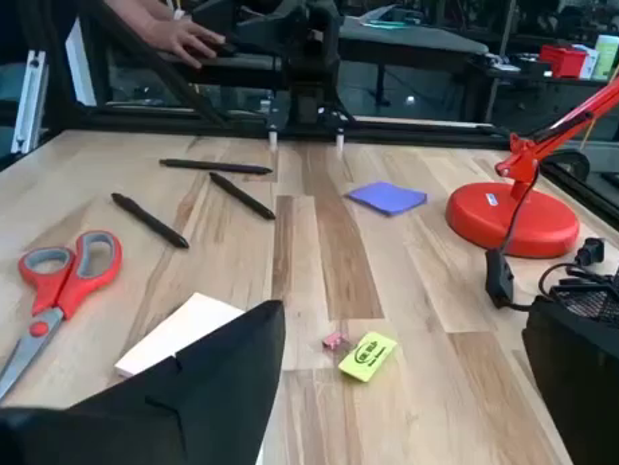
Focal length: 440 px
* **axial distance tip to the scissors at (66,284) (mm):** 195
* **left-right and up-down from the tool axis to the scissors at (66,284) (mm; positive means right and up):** [-237, -88]
